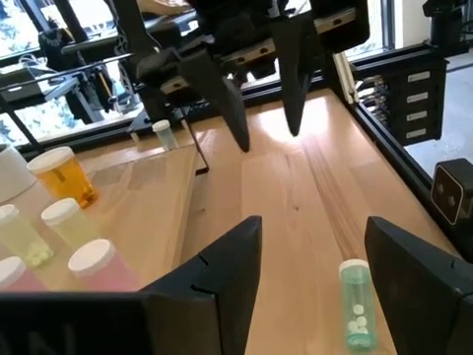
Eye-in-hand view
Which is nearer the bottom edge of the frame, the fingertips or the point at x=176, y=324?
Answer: The point at x=176, y=324.
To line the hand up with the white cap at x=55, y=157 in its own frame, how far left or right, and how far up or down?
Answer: 26.9 centimetres to the left, 4.2 centimetres down.
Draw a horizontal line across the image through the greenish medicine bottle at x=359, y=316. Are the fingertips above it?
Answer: Yes.
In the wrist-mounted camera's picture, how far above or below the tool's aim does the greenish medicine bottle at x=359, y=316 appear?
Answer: 12.3 centimetres down.
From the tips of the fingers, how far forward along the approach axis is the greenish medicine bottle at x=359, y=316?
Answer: 9.4 centimetres.
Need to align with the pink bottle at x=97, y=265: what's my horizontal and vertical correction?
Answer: 13.1 centimetres to the left, 6.6 centimetres down.
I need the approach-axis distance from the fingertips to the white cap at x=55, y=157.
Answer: 24.6 centimetres.
